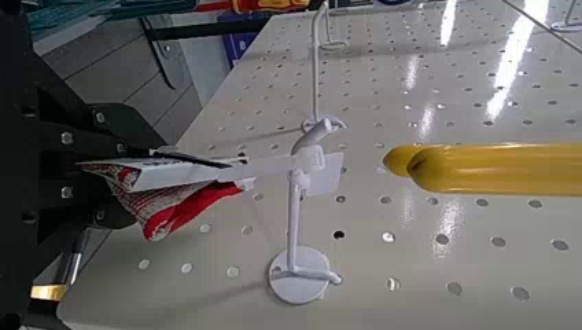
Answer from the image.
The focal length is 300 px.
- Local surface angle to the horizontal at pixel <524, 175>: 59°
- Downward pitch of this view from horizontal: 40°
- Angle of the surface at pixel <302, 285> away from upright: 90°
